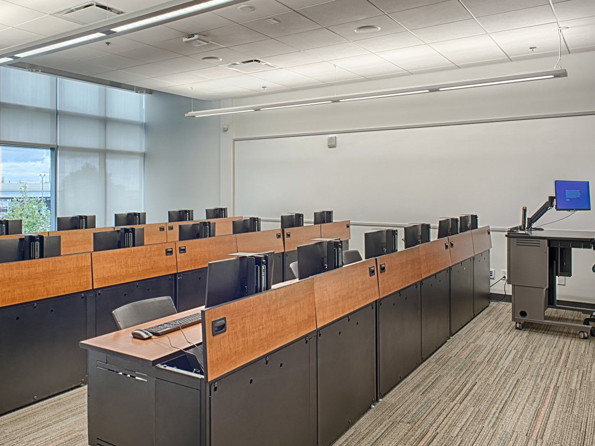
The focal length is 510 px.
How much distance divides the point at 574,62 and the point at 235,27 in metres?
4.50

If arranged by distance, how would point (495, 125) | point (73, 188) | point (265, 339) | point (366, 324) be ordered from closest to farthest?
point (265, 339) → point (366, 324) → point (495, 125) → point (73, 188)

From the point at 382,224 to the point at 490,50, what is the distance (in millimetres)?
3034

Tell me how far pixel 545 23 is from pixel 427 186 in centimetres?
300

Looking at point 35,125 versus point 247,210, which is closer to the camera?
point 35,125

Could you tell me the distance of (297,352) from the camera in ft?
8.77

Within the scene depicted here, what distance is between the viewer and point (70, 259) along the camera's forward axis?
12.0 feet

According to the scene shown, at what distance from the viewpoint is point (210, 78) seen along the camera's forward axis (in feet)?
26.1

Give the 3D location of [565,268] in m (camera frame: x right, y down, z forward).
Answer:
(2.94, 0.49, 6.13)

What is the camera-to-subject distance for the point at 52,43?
13.6 feet

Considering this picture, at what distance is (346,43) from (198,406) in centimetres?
503

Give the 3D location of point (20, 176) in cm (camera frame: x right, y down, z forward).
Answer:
(-466, -78, 808)

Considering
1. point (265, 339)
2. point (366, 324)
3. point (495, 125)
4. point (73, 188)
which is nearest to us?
point (265, 339)

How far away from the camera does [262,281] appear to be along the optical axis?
2.74 meters

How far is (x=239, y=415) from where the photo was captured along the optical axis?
2243 mm

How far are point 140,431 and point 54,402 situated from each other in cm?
156

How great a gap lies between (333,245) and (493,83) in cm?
375

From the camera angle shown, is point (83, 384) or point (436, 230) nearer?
point (83, 384)

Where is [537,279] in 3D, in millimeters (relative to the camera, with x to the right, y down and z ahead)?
(2485, 576, 5749)

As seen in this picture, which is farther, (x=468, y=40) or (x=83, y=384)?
(x=468, y=40)

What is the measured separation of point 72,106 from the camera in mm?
8858

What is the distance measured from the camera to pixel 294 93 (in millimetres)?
9242

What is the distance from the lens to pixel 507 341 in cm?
542
